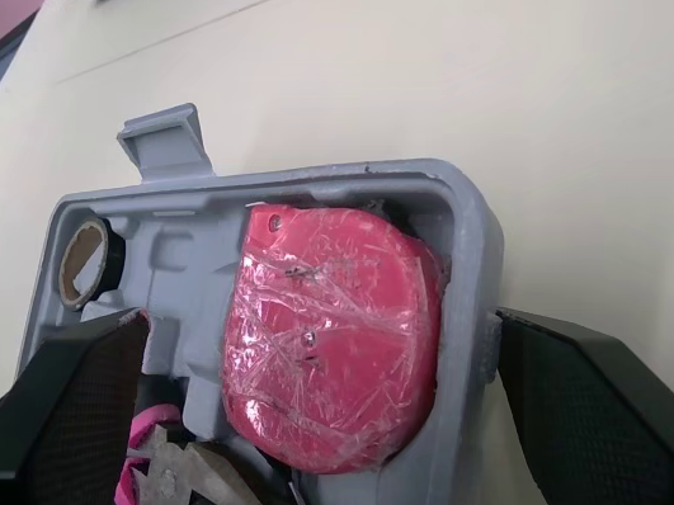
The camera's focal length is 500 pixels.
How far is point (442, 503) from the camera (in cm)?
8.5
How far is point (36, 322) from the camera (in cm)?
20.7
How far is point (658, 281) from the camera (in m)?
0.109
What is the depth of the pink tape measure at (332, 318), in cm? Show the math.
Actual span ≈ 5.8 cm
Edges: (321, 474), (340, 208)
Apparent span = √((340 - 321)² + (474 - 208)²) = 267 px
Distance from the camera = focal length × actual span / apparent span = 500 × 5.8 / 267 = 10.9 cm
